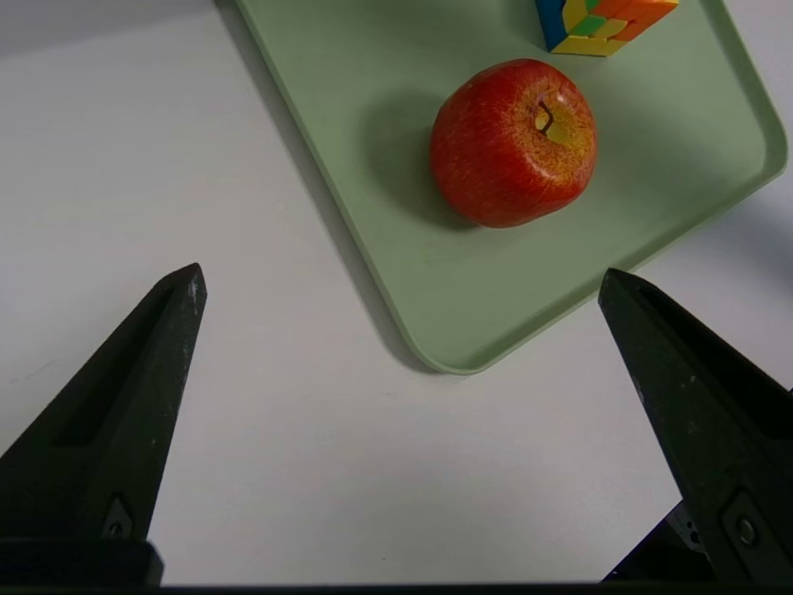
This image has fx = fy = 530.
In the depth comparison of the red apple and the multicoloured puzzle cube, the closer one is the red apple.
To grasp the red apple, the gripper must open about 8.0 centimetres.
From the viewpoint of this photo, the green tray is 28.7 centimetres away.
